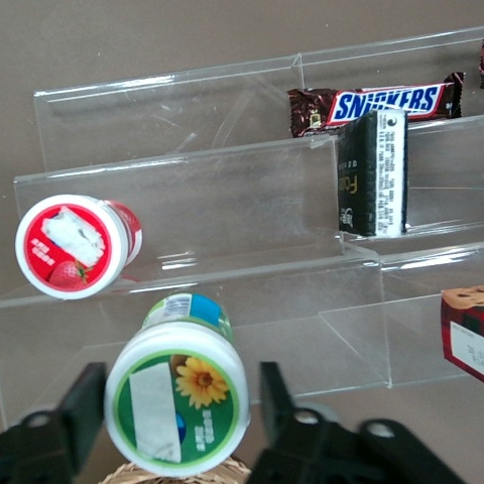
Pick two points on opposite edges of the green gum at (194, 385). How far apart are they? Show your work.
True size ≈ 5.1 cm
Edges: (106, 385), (247, 385)
Size in pixels = 247 - 106 = 141 px
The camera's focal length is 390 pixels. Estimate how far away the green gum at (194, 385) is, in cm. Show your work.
Depth = focal length * true size / size in pixels = 390 * 5.1 / 141 = 14.1 cm
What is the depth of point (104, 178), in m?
0.280
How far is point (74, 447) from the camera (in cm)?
11.2
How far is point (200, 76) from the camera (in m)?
0.359
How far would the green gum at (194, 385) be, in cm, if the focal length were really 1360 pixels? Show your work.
Depth = focal length * true size / size in pixels = 1360 * 5.1 / 141 = 49.2 cm
